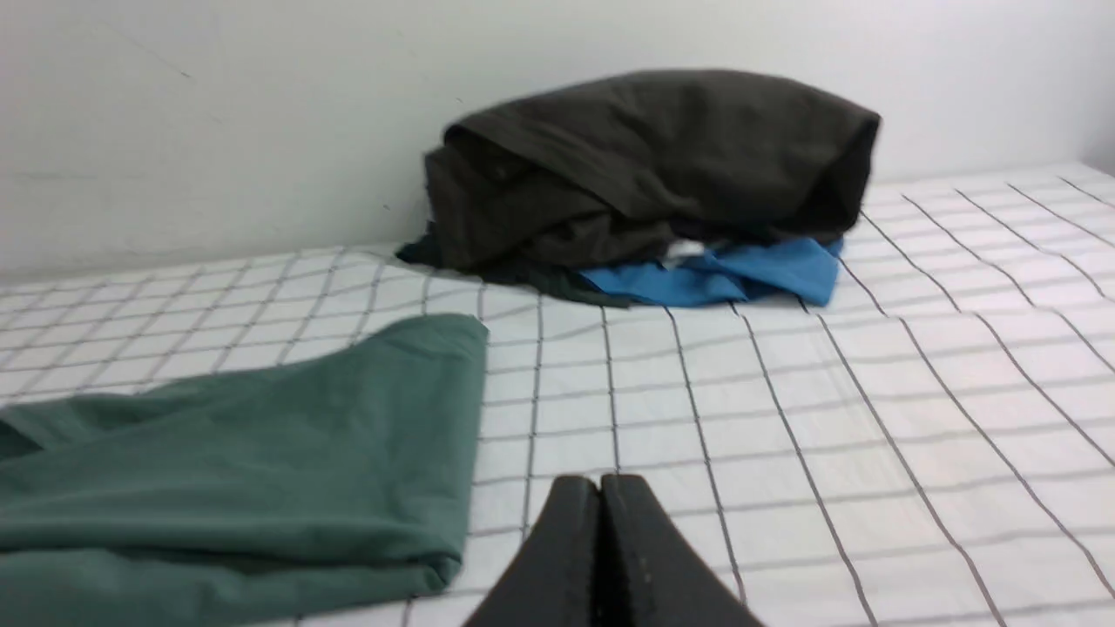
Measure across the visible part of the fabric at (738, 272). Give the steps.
Real span: about 19.2 cm
Edges: (582, 274), (838, 272)
Span in the image = sqrt((838 - 582)^2 + (274 - 272)^2) = 256 px
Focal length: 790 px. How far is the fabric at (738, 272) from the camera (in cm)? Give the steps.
Distance from the camera = focal length * real span / span in the image = 790 * 19.2 / 256 = 59.2 cm
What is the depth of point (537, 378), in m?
0.523
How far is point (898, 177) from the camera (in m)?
0.770
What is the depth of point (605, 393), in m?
0.495
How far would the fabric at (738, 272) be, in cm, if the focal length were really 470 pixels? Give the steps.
Distance from the camera = focal length * real span / span in the image = 470 * 19.2 / 256 = 35.2 cm
